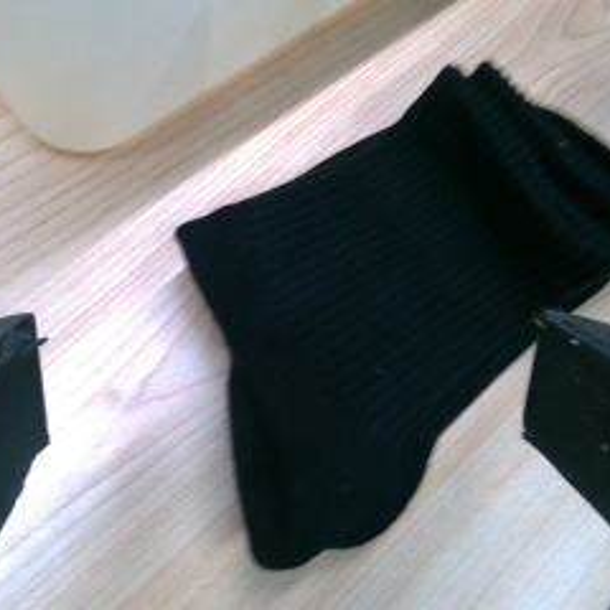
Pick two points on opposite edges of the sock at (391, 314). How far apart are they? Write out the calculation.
Real size ≈ 9.0 cm
Opposite edges: (266, 194), (475, 395)
Size in the image = √((475 - 266)² + (395 - 194)²) = 290 px
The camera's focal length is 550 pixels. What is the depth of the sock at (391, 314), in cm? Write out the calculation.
Depth = focal length · real size / size in the image = 550 · 9.0 / 290 = 17.1 cm
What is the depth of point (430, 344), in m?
0.17
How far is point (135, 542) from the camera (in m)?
0.15
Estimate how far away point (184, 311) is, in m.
0.17
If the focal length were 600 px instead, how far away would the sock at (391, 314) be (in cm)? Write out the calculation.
Depth = focal length · real size / size in the image = 600 · 9.0 / 290 = 18.6 cm
